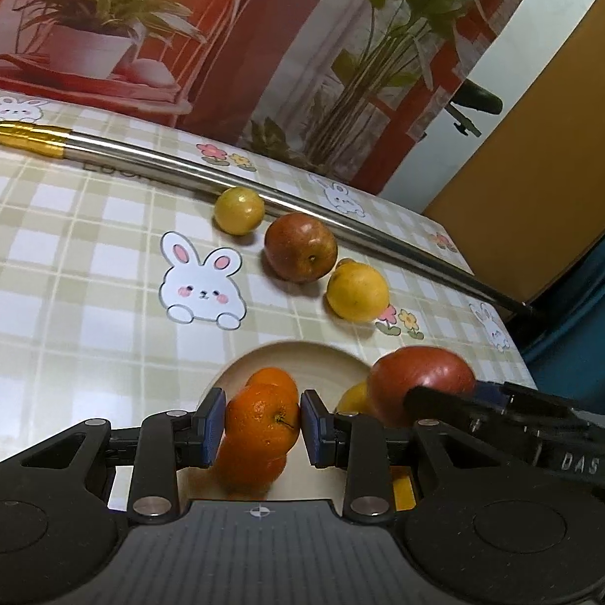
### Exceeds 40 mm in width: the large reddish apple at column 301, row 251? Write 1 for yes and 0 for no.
1

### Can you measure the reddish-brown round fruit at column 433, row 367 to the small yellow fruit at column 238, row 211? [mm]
204 mm

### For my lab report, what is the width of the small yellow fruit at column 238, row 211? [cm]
4.5 cm

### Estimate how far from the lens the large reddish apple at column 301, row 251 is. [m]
0.291 m

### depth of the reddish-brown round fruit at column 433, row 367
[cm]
18.2 cm

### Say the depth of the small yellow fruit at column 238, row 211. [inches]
12.1 in

